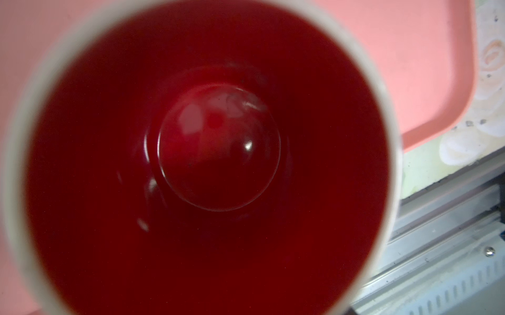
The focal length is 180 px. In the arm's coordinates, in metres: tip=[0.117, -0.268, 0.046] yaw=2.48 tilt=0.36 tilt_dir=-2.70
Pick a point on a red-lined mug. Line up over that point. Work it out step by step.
Red-lined mug: pixel (204, 154)
Going straight down, the gripper lands at: (235, 217)
Offset right in the picture ≈ -0.020 m
Offset up in the picture ≈ 0.047 m
Picture right, in the arm's axes = (cos(yaw), sin(yaw)) = (cos(2.48), sin(2.48)) = (-0.789, 0.614)
Picture up, in the arm's axes = (-sin(yaw), cos(yaw)) = (-0.614, -0.789)
Move = offset right × picture right + offset up × picture up = -0.020 × (-0.789, 0.614) + 0.047 × (-0.614, -0.789) = (-0.013, -0.049) m
Target = tip + move = (0.117, -0.268) + (-0.013, -0.049) = (0.104, -0.317) m
Distance to move = √((-0.013)² + (-0.049)²) = 0.051 m
Lined up before moving (within 0.02 m)? 0.051 ≥ 0.02, so no
